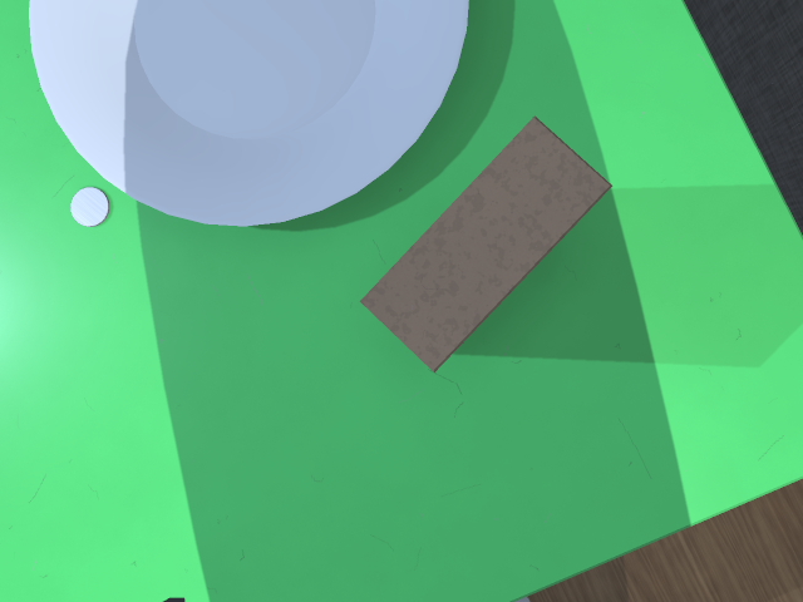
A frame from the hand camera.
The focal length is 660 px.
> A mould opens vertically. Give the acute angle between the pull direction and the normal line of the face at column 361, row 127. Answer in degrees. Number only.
21
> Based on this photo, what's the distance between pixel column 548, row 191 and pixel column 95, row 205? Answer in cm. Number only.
26.7
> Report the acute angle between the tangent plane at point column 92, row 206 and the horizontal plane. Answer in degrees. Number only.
0
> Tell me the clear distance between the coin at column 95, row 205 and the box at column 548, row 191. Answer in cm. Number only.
17.1
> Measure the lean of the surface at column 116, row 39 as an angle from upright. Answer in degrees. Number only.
71
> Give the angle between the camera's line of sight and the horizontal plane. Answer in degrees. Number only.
85
